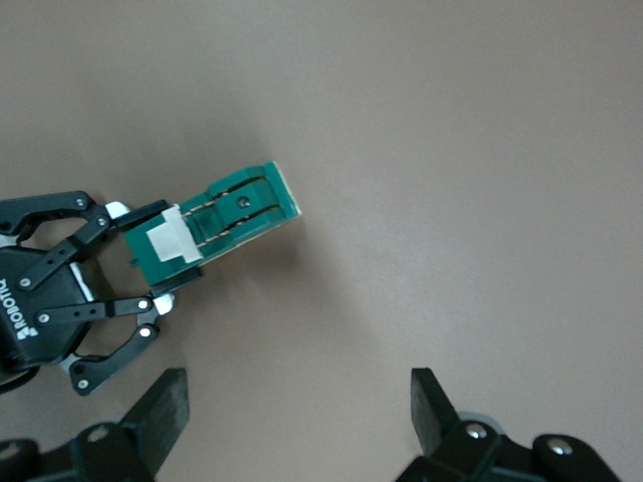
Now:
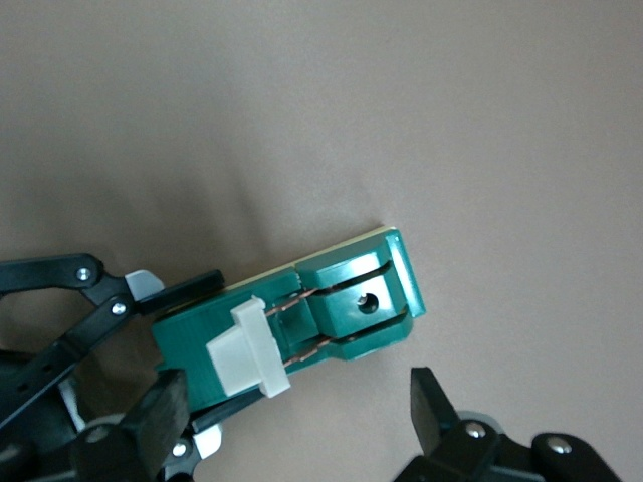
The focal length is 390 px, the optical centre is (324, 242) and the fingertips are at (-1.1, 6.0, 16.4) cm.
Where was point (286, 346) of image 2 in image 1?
[200, 236]
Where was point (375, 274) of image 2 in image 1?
[245, 183]
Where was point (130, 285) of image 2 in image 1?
[108, 210]
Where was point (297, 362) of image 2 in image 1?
[207, 243]
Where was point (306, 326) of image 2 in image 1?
[215, 225]
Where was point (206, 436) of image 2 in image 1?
[161, 300]
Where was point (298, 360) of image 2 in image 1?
[207, 242]
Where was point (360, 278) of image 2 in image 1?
[235, 186]
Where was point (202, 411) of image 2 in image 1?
[157, 283]
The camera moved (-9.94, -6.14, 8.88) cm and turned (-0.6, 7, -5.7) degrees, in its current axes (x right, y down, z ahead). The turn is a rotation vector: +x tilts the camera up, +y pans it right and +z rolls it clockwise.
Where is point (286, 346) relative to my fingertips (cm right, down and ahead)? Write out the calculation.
Match in image 1: (200, 236)
Lens distortion: small
Without the rotation = (200, 236) rotated by (0.6, -7, 5.7) degrees = (147, 216)
Parallax in x = 147 - 286 = -139 px
Pixels from centre = 147 - 324 = -177 px
Depth = (focal length * move right - pixels from centre * move ahead) / parallax = (390 * (-9.94) - (-177) * 8.88) / (-139) = (-3876.6 - (-1571.76)) / (-139) = -2304.84 / (-139) = 16.6 cm
Right of the camera = (x - centre x) * depth / focal length = (286 - 324) * 16.6 / 390 = -1.6 cm
Down from the camera = (y - centre y) * depth / focal length = (346 - 242) * 16.6 / 390 = 4.4 cm
Offset = (right, down, depth) - fingertips = (-1.6, 4.4, 16.6) - (-1.1, 6.0, 16.4) = (-0.5, -1.6, 0.2) cm
Would closing now pinch that exact spot? maybe
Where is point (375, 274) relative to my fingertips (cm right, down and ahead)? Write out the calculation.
Match in image 1: (245, 183)
Lens distortion: small
Without the rotation = (245, 183) rotated by (0.6, -7, 5.7) degrees = (201, 167)
Parallax in x = 201 - 375 = -174 px
Pixels from centre = 201 - 324 = -123 px
Depth = (focal length * move right - pixels from centre * move ahead) / parallax = (390 * (-9.94) - (-123) * 8.88) / (-174) = (-3876.6 - (-1092.24)) / (-174) = -2784.36 / (-174) = 16.0 cm
Right of the camera = (x - centre x) * depth / focal length = (375 - 324) * 16.0 / 390 = 2.1 cm
Down from the camera = (y - centre y) * depth / focal length = (274 - 242) * 16.0 / 390 = 1.3 cm
Offset = (right, down, depth) - fingertips = (2.1, 1.3, 16.0) - (-1.1, 6.0, 16.4) = (3.2, -4.7, -0.4) cm
Would closing now pinch that exact spot? no
